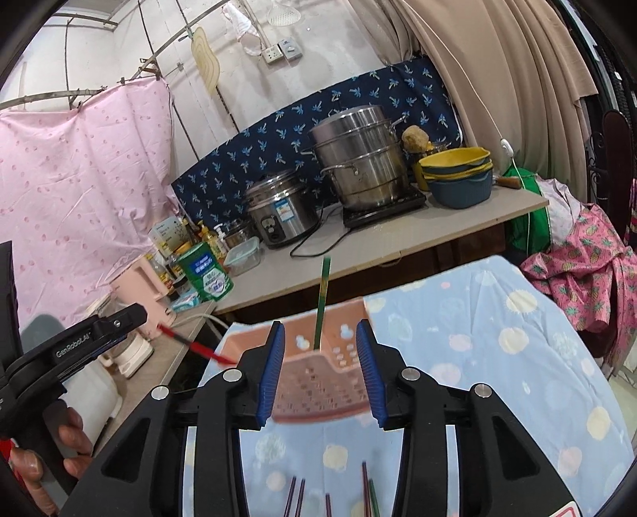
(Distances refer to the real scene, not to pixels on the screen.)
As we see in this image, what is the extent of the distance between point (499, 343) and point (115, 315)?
1.453 ft

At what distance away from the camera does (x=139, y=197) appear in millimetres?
904

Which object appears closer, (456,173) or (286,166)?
(456,173)

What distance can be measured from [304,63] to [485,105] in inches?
33.37

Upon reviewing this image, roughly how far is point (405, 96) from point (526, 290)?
92.7 cm

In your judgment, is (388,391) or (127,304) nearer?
(388,391)

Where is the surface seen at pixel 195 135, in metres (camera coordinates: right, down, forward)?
(-0.684, -0.725, 1.088)

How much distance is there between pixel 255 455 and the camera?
0.894 ft

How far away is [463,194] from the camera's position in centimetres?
58.9

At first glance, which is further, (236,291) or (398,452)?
(236,291)

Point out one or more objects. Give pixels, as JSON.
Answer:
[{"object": "green chopstick", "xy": [321, 306]}]

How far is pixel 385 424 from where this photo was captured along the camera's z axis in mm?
65

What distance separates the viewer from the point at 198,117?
103.8 centimetres

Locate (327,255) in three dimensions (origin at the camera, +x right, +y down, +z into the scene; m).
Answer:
(0.022, -0.036, 0.717)

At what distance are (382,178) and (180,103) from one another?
3.946ft

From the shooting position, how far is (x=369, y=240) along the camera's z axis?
689mm

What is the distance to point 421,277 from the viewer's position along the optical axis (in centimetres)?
74.2

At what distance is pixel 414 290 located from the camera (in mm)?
468
